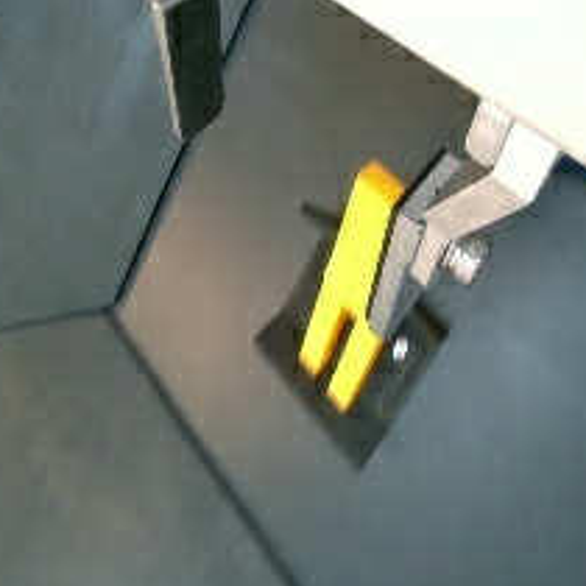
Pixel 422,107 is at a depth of 35.9cm.
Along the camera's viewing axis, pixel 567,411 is 32.3cm out.
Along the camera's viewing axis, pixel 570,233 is 32.0cm out.
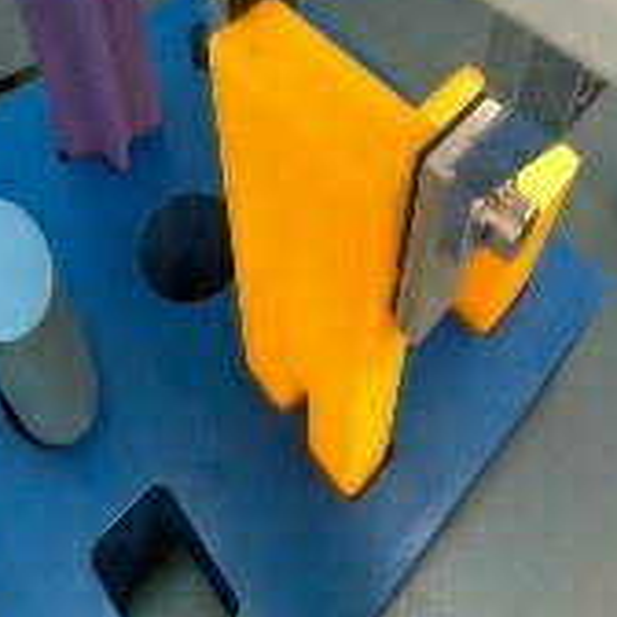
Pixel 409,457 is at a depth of 19.4cm.
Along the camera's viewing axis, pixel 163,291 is 26.4cm out.
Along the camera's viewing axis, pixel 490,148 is 10.5cm out.
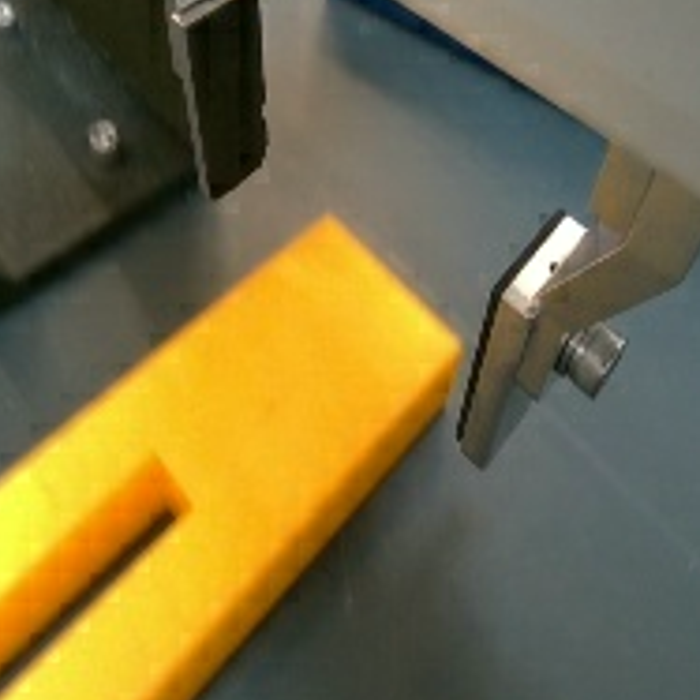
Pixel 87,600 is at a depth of 13.2cm.
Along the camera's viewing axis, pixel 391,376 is 15.0cm out.
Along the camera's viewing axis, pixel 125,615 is 11.3cm out.
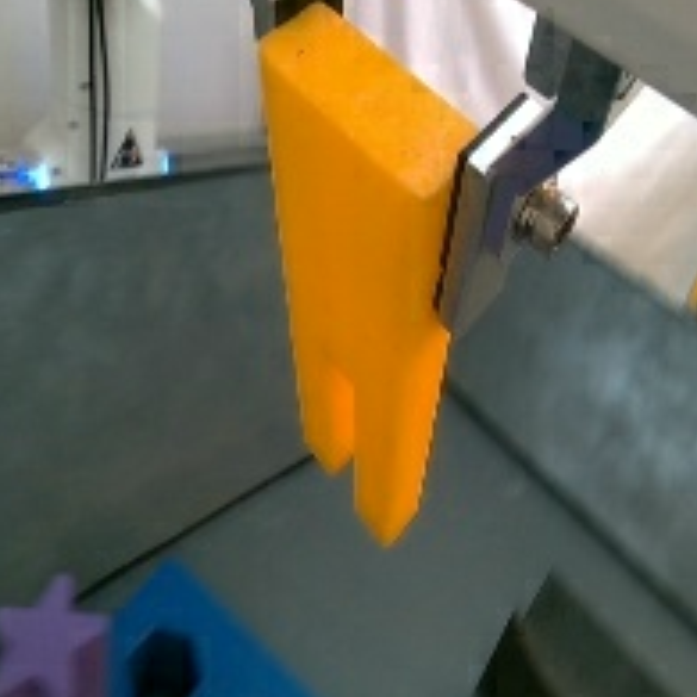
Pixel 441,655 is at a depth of 44.1cm.
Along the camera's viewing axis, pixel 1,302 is 37.0cm out.
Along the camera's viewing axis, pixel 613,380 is 61.1cm out.
